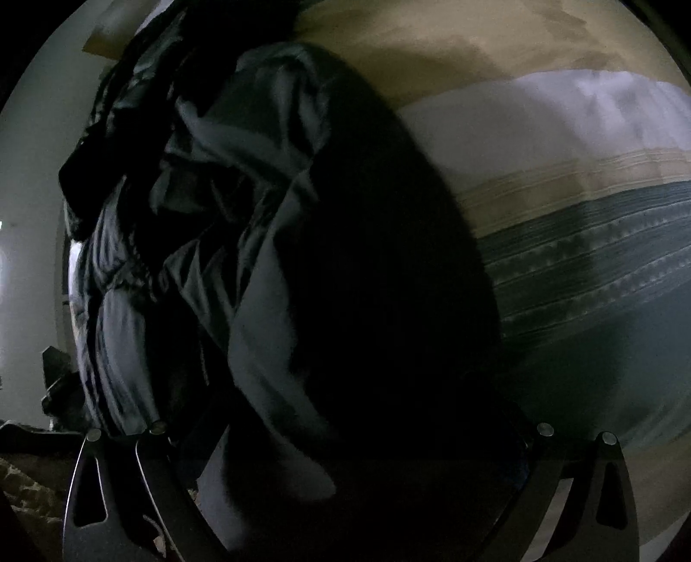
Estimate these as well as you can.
Prompt: The spot at (388, 116) or the spot at (549, 240): which one is nearer the camera?
[1] the spot at (388, 116)
[2] the spot at (549, 240)
Response: 2

Prompt: Kindly provide the distance between the spot at (516, 251) and the spot at (508, 246). In cm, please.
Response: 0.4 centimetres

Prompt: Range to the spot at (180, 209)?
[1] 12.2 centimetres
[2] 20.8 centimetres
Response: 1

Prompt: Is the spot at (516, 251) farther from the camera than the spot at (191, 153), or is it the other way around?
[1] the spot at (191, 153)
[2] the spot at (516, 251)
Response: 1

Prompt: Distance from the spot at (531, 108) to the spot at (180, 209)?
[1] 36.2 centimetres
[2] 9.5 centimetres
[3] 18.5 centimetres
Response: 3

Prompt: Can you estimate how far the spot at (191, 153) is from the spot at (388, 116)?
[1] 19.6 centimetres
[2] 11.1 centimetres
Response: 2

Prompt: Estimate depth: the spot at (508, 246).
[1] 8.9 centimetres
[2] 5.7 centimetres
Response: 1

Prompt: Could you estimate how far the spot at (531, 108) is from the camera?
[1] 4.2 centimetres
[2] 7.4 centimetres
Response: 2

